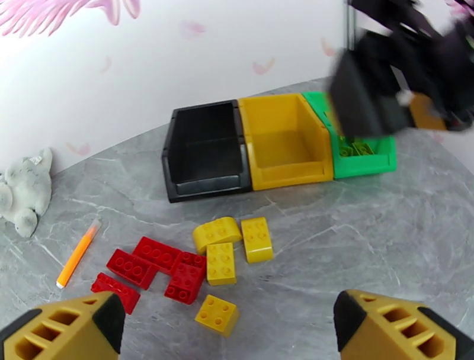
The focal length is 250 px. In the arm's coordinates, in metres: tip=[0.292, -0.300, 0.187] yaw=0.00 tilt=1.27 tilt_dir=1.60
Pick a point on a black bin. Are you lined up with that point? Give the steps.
Black bin: pixel (204, 160)
Where the gripper would land, going straight down: (250, 352)
Gap right in the image ≈ -0.064 m
Gap up in the image ≈ 0.315 m
Image right, in the arm's axes = (cos(yaw), sin(yaw)) = (cos(0.00), sin(0.00)) = (1.000, 0.000)
Image up, in the arm's axes = (-sin(yaw), cos(yaw)) = (0.000, 1.000)
Move = gap right × image right + gap up × image up = -0.064 × (1.000, 0.000) + 0.315 × (0.000, 1.000) = (-0.064, 0.315) m
Target = tip + move = (0.292, -0.300) + (-0.064, 0.315) = (0.228, 0.015) m
Length of the move = √((-0.064)² + 0.315²) = 0.321 m
Lined up (within 0.02 m)? 0.321 ≥ 0.02, so no
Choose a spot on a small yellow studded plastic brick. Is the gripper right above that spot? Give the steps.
Small yellow studded plastic brick: pixel (221, 230)
Where the gripper would land, going straight down: (250, 352)
Gap right in the image ≈ -0.029 m
Gap up in the image ≈ 0.152 m
Image right, in the arm's axes = (cos(yaw), sin(yaw)) = (cos(0.00), sin(0.00)) = (1.000, 0.000)
Image up, in the arm's axes = (-sin(yaw), cos(yaw)) = (0.000, 1.000)
Move = gap right × image right + gap up × image up = -0.029 × (1.000, 0.000) + 0.152 × (0.000, 1.000) = (-0.029, 0.152) m
Target = tip + move = (0.292, -0.300) + (-0.029, 0.152) = (0.263, -0.148) m
Length of the move = √((-0.029)² + 0.152²) = 0.155 m
Lined up (within 0.02 m)? 0.155 ≥ 0.02, so no
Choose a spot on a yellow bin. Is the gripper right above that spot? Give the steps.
Yellow bin: pixel (287, 139)
Where the gripper would land, going straight down: (250, 352)
Gap right in the image ≈ 0.089 m
Gap up in the image ≈ 0.352 m
Image right, in the arm's axes = (cos(yaw), sin(yaw)) = (cos(0.00), sin(0.00)) = (1.000, 0.000)
Image up, in the arm's axes = (-sin(yaw), cos(yaw)) = (0.000, 1.000)
Move = gap right × image right + gap up × image up = 0.089 × (1.000, 0.000) + 0.352 × (0.000, 1.000) = (0.089, 0.352) m
Target = tip + move = (0.292, -0.300) + (0.089, 0.352) = (0.381, 0.052) m
Length of the move = √(0.089² + 0.352²) = 0.363 m
Lined up (within 0.02 m)? 0.363 ≥ 0.02, so no
